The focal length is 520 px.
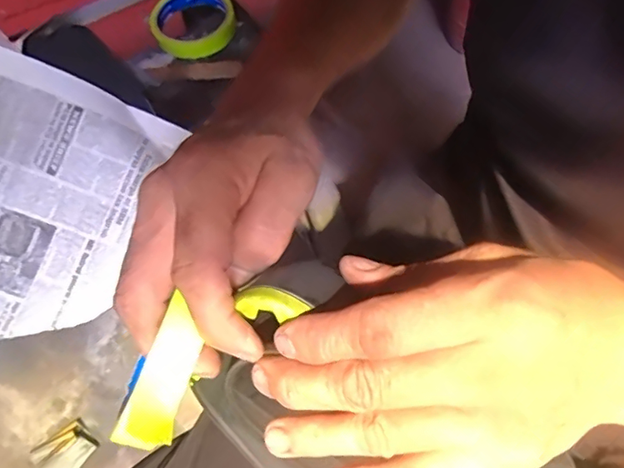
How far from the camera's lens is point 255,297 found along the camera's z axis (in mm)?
212

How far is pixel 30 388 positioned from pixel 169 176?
0.703m

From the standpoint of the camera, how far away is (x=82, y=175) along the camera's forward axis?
0.495m

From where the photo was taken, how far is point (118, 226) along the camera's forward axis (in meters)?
0.494

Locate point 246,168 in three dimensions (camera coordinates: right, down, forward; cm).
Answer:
(-2.7, -2.8, 23.0)

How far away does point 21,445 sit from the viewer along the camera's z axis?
29.54 inches

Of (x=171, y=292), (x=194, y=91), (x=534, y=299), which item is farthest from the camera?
(x=194, y=91)

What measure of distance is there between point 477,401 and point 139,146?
0.416 m

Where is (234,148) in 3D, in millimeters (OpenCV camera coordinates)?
(-32, -36, 229)

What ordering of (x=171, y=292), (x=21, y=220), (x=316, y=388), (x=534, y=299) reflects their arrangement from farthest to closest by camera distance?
(x=21, y=220)
(x=171, y=292)
(x=316, y=388)
(x=534, y=299)

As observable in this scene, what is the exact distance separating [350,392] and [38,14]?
0.852 m

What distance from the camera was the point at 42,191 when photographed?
19.36 inches

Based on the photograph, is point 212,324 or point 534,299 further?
point 212,324

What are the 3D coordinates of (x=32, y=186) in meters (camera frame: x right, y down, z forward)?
(-0.246, -0.042, 0.492)

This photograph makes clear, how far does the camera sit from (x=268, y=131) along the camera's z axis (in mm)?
242

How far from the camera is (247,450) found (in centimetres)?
33.1

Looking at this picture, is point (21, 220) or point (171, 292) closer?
point (171, 292)

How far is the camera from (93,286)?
19.31 inches

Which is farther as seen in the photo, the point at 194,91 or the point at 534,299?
the point at 194,91

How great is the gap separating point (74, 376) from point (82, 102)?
0.452 metres

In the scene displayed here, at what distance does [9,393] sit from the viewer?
0.790 m

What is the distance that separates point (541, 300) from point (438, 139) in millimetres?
794

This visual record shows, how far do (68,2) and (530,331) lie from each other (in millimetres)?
865
